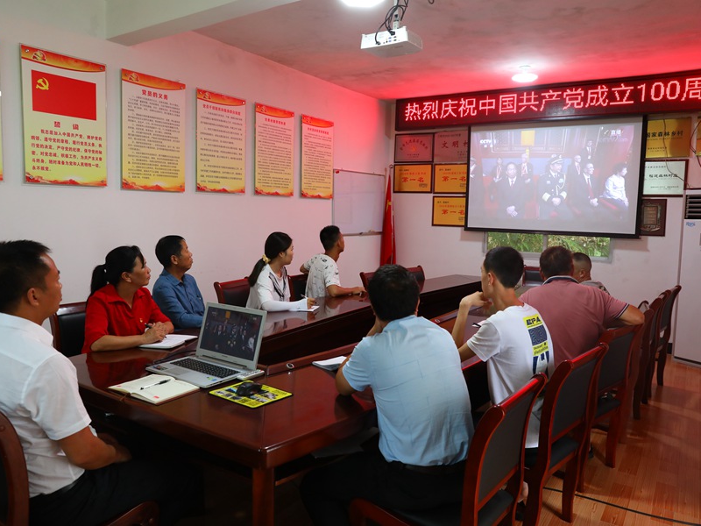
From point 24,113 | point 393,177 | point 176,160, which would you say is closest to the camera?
point 24,113

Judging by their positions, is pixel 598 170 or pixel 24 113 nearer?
pixel 24 113

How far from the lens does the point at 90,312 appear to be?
2.35 metres

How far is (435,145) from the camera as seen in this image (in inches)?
244

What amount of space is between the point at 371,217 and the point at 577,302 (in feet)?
12.9

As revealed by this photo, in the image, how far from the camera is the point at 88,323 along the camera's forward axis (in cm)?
232

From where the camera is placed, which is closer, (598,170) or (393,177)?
(598,170)

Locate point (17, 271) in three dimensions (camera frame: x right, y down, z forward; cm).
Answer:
(-92, 2, 147)

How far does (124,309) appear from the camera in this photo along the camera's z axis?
2491mm

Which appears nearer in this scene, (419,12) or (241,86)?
(419,12)

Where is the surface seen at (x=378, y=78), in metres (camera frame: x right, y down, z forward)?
(0.28, -1.82, 5.19)

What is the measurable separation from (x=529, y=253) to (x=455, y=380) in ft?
14.8

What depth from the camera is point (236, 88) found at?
14.5 ft

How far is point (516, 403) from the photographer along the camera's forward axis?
1454mm

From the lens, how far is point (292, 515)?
2.23 m

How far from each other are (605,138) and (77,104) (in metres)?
4.60

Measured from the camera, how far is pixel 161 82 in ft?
12.6

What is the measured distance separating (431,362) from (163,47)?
3351mm

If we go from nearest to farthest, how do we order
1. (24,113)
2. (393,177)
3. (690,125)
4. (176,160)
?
1. (24,113)
2. (176,160)
3. (690,125)
4. (393,177)

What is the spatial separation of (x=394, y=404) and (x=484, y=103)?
15.5 ft

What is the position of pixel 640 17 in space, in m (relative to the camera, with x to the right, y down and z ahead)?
(1.89, -1.60, 3.42)

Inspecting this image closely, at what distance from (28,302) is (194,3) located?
2.16 m

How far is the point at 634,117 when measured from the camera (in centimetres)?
498
